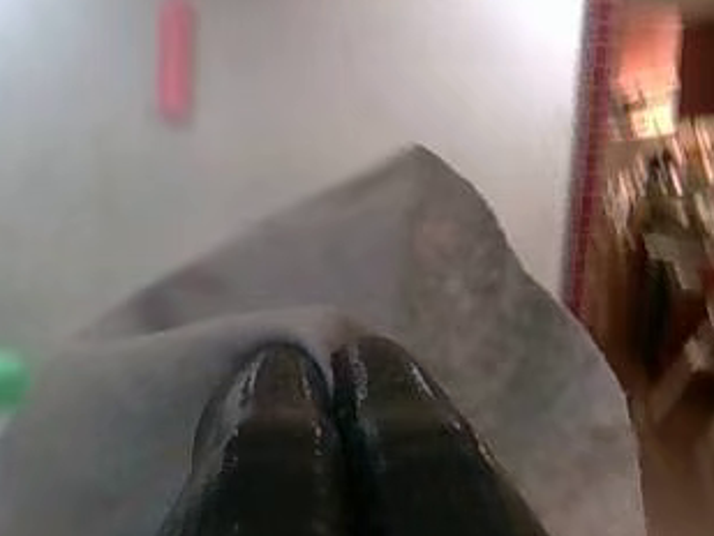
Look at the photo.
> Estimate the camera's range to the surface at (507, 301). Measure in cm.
12.4
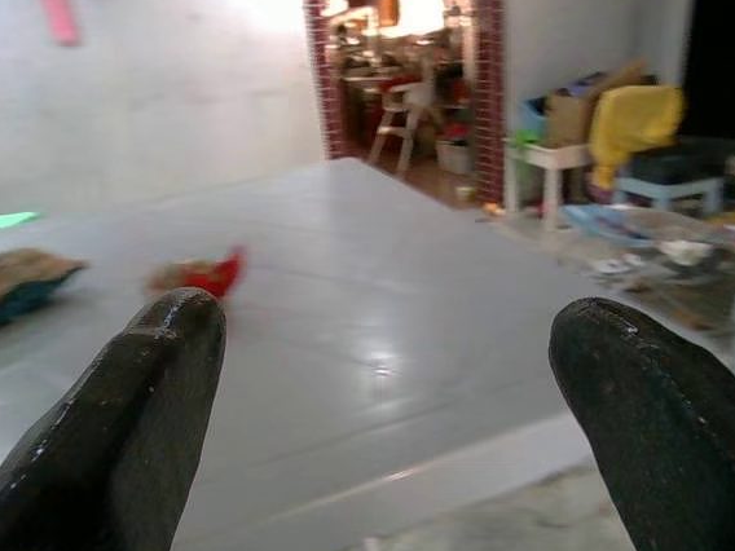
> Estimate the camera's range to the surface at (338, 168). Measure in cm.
99.7
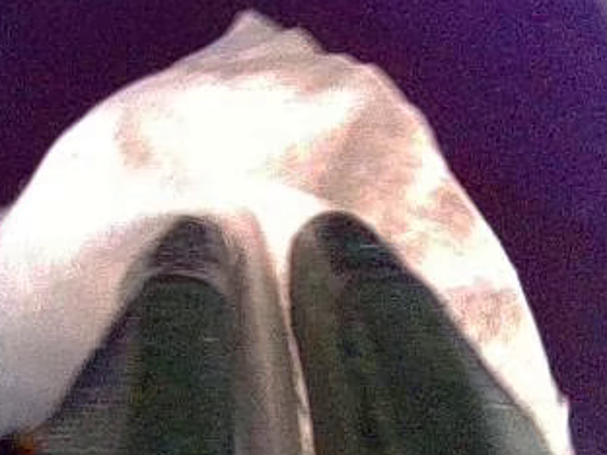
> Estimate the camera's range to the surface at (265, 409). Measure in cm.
9.0
